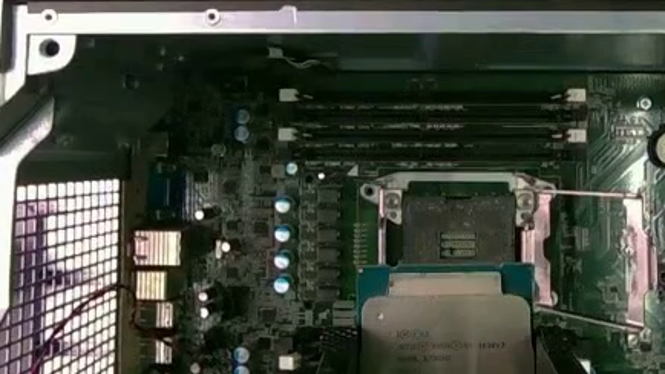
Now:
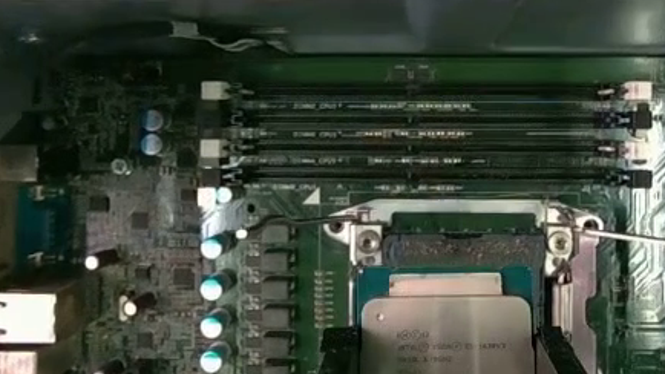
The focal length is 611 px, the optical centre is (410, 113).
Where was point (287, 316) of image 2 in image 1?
[335, 255]
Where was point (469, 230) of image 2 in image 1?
[462, 194]
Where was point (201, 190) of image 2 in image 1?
[274, 166]
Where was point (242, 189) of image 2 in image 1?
[303, 165]
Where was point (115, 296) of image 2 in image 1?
[212, 241]
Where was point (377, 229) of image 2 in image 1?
[398, 192]
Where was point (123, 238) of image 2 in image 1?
[217, 200]
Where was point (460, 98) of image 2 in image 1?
[455, 102]
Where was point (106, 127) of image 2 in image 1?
[207, 122]
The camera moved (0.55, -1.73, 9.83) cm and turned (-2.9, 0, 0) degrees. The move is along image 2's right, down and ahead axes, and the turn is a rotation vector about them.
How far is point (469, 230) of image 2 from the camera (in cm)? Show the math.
Match in image 1: (462, 194)
Lens distortion: small
Without the rotation = (462, 194) rotated by (2.9, 0, 0) degrees = (462, 163)
Shift in y = 163 − 230 = -67 px
Pixels from centre = 163 − 113 = 50 px
Depth = (focal length × move down − pixels from centre × move ahead) ÷ shift = (611 × (-1.73) − 50 × 9.83) ÷ (-67) = (-1057.03 − 491.5) ÷ (-67) = -1548.53 ÷ (-67) = 23.1 cm
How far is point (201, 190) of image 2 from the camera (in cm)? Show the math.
Match in image 1: (274, 166)
Lens distortion: small
Without the rotation = (274, 166) rotated by (2.9, 0, 0) degrees = (274, 135)
Shift in x = 274 − 201 = 73 px
Pixels from centre = 274 − 410 = -136 px
Depth = (focal length × move right − pixels from centre × move ahead) ÷ shift = (611 × 0.55 − (-136) × 9.83) ÷ 73 = (336.05 − (-1336.88)) ÷ 73 = 1672.93 ÷ 73 = 22.9 cm
